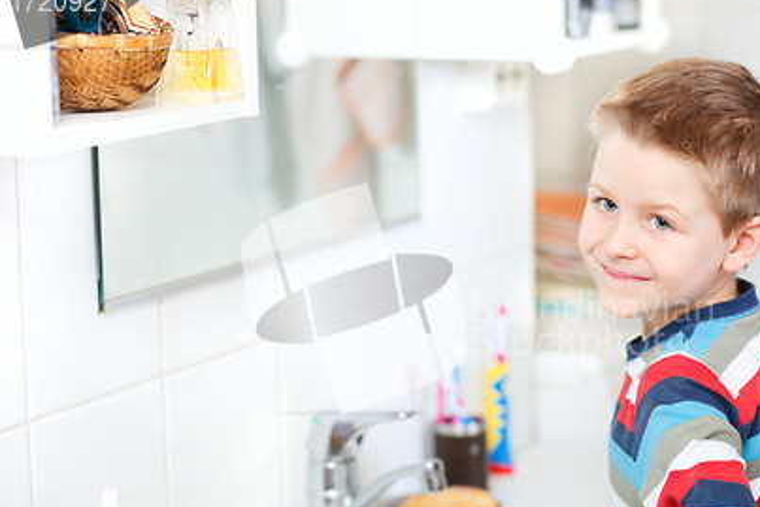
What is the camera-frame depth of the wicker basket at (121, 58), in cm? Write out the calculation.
Opposite edges: (56, 52), (169, 52)
True span parallel to the image plane ≈ 8.9 cm
Apparent span = 169 - 56 = 113 px
Focal length ≈ 2210 px
Distance from the camera = focal length * true span / apparent span = 2210 * 8.9 / 113 = 174.1 cm
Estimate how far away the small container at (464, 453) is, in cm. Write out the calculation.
Opposite edges: (472, 417), (472, 486)
True span parallel to the image plane ≈ 7.5 cm
Apparent span = 486 - 417 = 69 px
Distance from the camera = focal length * true span / apparent span = 2210 * 7.5 / 69 = 240.2 cm
